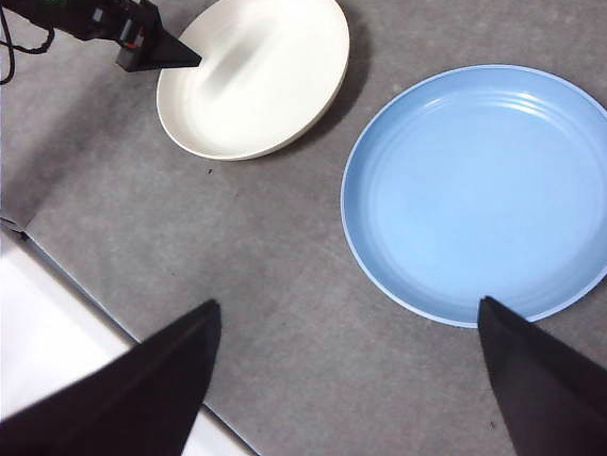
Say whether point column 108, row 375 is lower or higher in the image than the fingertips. Lower.
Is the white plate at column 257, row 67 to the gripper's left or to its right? Left.
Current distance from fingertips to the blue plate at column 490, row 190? 25.6cm.
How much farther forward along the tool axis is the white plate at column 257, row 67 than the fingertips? 38.9cm.
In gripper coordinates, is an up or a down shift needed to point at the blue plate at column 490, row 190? Down.
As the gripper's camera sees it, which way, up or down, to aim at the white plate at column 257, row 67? Up.
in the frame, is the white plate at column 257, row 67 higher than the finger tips Yes.
